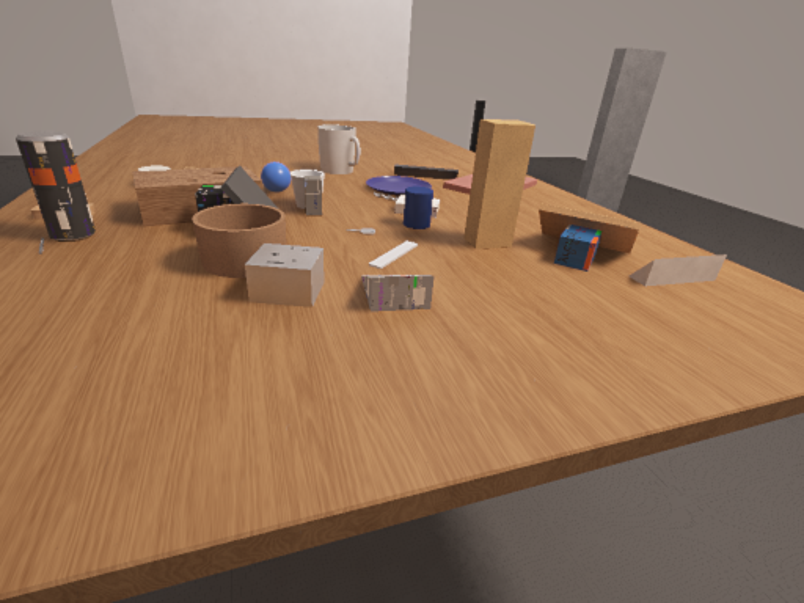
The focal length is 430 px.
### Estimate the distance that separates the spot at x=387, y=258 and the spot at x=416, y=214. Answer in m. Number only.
0.144

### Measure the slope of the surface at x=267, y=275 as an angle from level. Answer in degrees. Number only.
90

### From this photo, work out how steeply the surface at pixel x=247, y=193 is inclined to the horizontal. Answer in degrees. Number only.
52

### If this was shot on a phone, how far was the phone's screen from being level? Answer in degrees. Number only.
61

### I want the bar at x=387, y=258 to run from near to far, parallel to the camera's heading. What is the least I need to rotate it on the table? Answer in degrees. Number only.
27

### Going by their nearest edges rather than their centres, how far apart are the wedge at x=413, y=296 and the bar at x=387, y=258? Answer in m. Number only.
0.019

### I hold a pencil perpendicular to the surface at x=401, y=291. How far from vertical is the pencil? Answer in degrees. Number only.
90

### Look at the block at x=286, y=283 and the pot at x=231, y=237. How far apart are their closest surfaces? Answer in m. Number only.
0.009

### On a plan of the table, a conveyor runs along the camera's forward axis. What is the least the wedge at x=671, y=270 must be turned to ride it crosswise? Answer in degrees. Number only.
16

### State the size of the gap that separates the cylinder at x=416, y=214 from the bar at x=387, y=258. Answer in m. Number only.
0.067

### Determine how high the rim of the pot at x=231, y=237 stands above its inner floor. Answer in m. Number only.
0.055

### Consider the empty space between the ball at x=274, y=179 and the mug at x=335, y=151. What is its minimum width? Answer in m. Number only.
0.166

